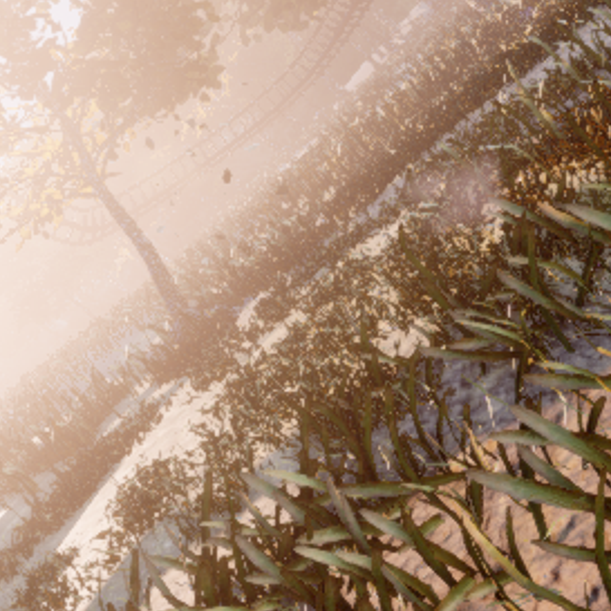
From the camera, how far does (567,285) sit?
5.77 meters

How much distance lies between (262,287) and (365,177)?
4.09 m

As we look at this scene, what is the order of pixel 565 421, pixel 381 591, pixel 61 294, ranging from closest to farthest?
pixel 381 591 < pixel 565 421 < pixel 61 294

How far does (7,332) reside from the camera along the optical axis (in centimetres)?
8015

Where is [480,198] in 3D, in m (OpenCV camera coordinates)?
(2.41, -1.56, 9.86)

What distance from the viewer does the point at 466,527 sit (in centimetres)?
330

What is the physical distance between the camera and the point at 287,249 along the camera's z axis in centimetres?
1787

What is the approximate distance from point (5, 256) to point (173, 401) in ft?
138

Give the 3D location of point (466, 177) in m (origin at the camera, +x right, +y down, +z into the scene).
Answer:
(2.42, -2.00, 10.69)

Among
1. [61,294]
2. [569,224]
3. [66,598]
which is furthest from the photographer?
[61,294]

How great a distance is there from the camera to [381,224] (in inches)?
528

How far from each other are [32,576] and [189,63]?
14.9 metres

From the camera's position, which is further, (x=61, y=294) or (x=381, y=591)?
(x=61, y=294)

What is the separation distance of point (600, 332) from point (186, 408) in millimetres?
10086

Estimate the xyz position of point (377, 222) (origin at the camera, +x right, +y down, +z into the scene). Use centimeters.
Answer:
(140, -174, 1412)

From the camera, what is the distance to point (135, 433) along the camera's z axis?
48.7 ft

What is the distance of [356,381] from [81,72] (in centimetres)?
1489

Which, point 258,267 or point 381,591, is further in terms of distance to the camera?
point 258,267

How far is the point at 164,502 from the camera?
10.1 meters

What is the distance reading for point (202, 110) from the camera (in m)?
73.7

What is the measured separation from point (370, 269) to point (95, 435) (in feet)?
32.2

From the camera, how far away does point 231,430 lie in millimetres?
10435
